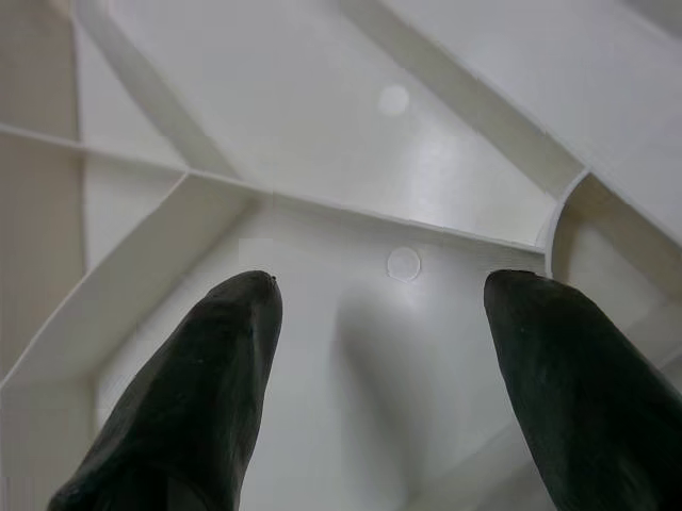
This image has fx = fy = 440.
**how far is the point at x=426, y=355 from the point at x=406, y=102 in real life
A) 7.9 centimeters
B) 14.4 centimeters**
A

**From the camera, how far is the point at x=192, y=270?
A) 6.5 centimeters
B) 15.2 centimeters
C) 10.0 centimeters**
B

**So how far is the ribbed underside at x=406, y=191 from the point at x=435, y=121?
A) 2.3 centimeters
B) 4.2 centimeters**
A

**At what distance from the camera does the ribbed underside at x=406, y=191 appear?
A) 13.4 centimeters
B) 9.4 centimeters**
A

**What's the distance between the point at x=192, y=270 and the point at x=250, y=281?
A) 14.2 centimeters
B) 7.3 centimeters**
B

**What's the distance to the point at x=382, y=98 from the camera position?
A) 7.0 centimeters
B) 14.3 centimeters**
B

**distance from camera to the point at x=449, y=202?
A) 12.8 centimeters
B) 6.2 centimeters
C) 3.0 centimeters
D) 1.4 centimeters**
A

